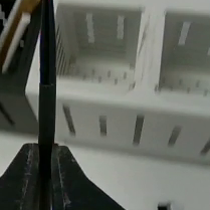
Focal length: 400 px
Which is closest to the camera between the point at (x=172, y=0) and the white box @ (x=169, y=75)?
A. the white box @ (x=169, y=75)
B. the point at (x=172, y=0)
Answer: B.
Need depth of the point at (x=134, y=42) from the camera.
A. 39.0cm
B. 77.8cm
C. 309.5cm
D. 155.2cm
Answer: A.
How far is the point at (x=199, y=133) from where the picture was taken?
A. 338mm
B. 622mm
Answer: A.
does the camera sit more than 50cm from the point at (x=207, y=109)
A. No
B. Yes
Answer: A.
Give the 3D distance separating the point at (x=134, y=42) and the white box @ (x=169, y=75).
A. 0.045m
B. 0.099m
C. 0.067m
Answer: C.
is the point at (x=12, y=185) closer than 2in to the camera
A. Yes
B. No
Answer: B.
